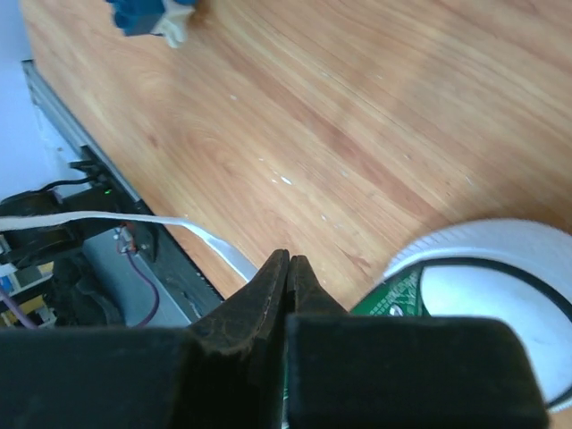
- At what distance from the camera does the spot at (73, 82) appear?
- about 20.3 in
- What's the depth of the spot at (89, 19) in this frame?
- about 15.7 in
- How far into the scene is the spot at (444, 40), counting from the camera?
- about 6.1 in
- From the camera's point of view, is the spot at (479, 319) or the spot at (244, 55) farther away?
- the spot at (244, 55)
- In three-dimensional space, how far apart are the spot at (73, 82) and the spot at (433, 251)?
- about 20.7 in
- I need the actual distance from the spot at (351, 158) to the spot at (244, 55), not the on-screen one.
- about 4.0 in
- How far does the spot at (351, 158) lie from the point of view of this shot?
- about 8.6 in
- What's the depth to the spot at (433, 251)?
- about 6.5 in
